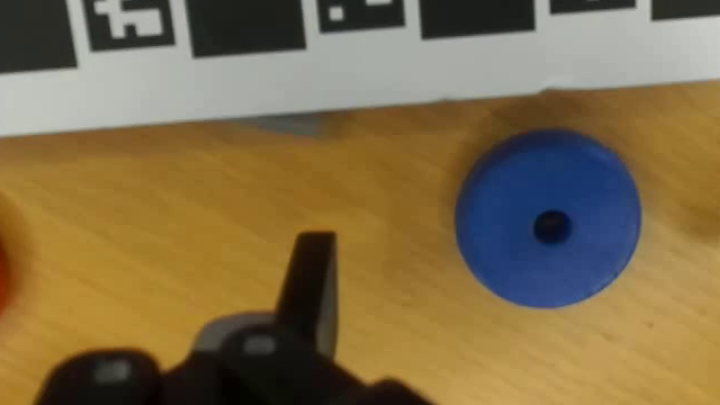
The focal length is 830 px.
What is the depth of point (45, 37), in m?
0.143
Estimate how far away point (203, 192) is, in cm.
17.4
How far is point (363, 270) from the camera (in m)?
0.180
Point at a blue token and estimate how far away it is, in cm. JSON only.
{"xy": [549, 204], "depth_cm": 16.6}
